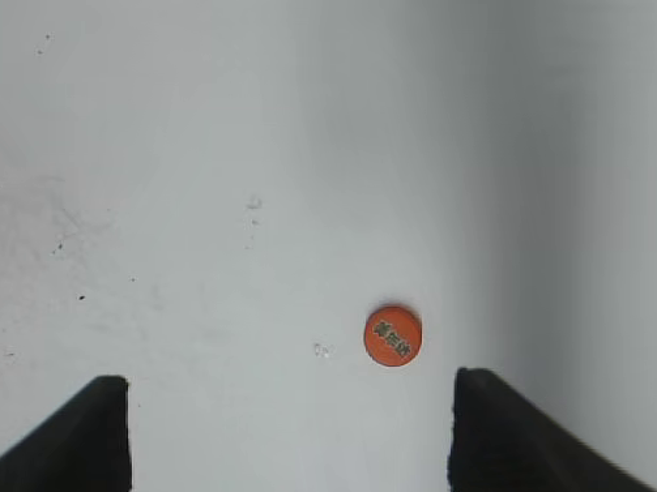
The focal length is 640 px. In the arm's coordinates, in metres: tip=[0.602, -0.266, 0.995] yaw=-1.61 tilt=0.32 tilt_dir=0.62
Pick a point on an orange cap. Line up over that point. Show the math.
Orange cap: at (392, 329)
Spot straight below the gripper: (365, 265)
Offset right in the picture: about 0.015 m
Offset up in the picture: about -0.031 m
Picture right, in the arm's axes = (cos(yaw), sin(yaw)) = (cos(-1.61), sin(-1.61)) = (-0.039, -0.999)
Picture up, in the arm's axes = (-sin(yaw), cos(yaw)) = (0.999, -0.039)
Move = offset right * picture right + offset up * picture up = 0.015 * (-0.039, -0.999) + (-0.031) * (0.999, -0.039) = (-0.032, -0.014) m
Target = tip + move = (0.602, -0.266) + (-0.032, -0.014) = (0.570, -0.280) m
Distance to move = sqrt((-0.032)^2 + (-0.014)^2) = 0.035 m
Lined up to begin with (within 0.02 m)? 0.035 >= 0.02, so no
